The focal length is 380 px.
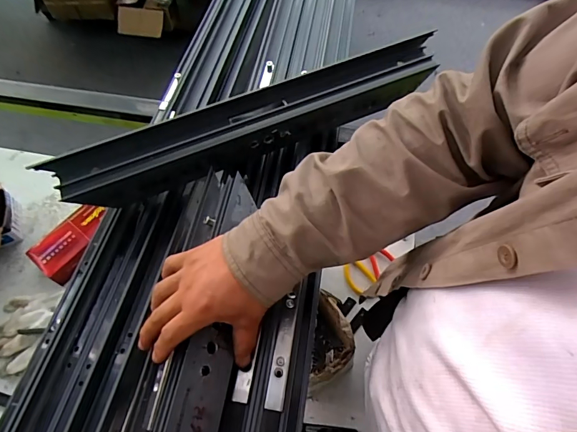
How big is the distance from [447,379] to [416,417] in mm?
47

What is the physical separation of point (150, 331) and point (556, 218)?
1.130ft

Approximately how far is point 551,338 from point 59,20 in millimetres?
2287

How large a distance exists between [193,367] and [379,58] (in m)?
0.461

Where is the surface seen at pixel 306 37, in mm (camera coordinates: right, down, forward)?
(43, -414, 892)

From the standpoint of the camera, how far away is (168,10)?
68.46 inches

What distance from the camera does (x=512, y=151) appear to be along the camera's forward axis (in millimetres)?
292

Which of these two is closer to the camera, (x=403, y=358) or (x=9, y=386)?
(x=403, y=358)

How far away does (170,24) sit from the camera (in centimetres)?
180.9

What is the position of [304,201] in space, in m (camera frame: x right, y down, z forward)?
(0.014, -0.013, 0.343)

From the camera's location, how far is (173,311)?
366 mm

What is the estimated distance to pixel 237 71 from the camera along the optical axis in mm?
851

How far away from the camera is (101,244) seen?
49.6cm

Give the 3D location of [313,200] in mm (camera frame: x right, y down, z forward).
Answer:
(22, -14, 345)

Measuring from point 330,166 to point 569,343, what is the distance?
0.704ft

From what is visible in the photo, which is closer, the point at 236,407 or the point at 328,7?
the point at 236,407

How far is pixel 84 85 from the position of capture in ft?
6.875

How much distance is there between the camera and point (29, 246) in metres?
0.824

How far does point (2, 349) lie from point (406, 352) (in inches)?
29.27

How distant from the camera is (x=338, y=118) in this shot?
21.01 inches

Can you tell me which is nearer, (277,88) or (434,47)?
(277,88)

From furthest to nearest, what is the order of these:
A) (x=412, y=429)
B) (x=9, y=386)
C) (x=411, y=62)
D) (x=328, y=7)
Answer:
1. (x=328, y=7)
2. (x=9, y=386)
3. (x=411, y=62)
4. (x=412, y=429)

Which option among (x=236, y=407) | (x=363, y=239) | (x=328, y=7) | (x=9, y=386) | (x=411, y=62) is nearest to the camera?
(x=363, y=239)
